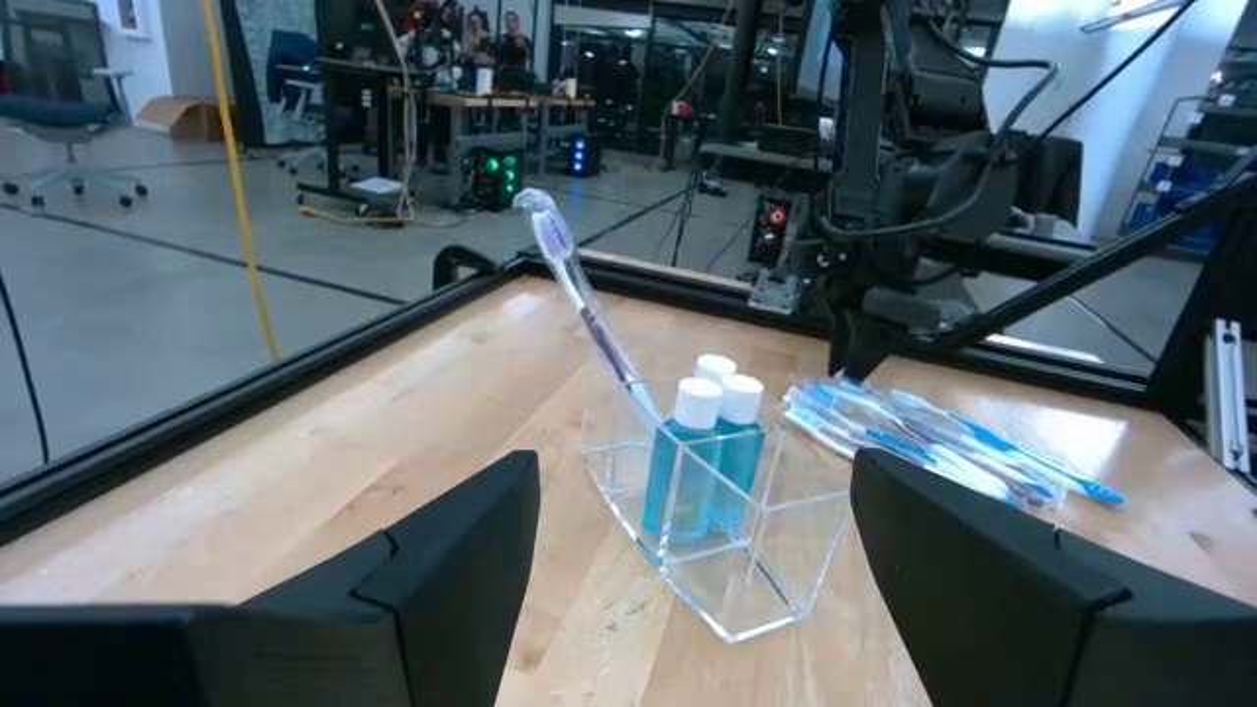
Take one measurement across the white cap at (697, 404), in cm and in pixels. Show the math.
Real size ≈ 2.5 cm
Endpoints: (693, 429), (701, 380)
Size in the image = √((701 - 693)² + (429 - 380)²) = 50 px
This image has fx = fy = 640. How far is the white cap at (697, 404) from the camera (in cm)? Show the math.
Depth = focal length × real size / size in the image = 640 × 2.5 / 50 = 32.0 cm
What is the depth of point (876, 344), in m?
0.535
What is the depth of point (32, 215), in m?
3.030
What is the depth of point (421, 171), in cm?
407.2
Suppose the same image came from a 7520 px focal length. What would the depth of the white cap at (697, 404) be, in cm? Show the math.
Depth = focal length × real size / size in the image = 7520 × 2.5 / 50 = 376.0 cm
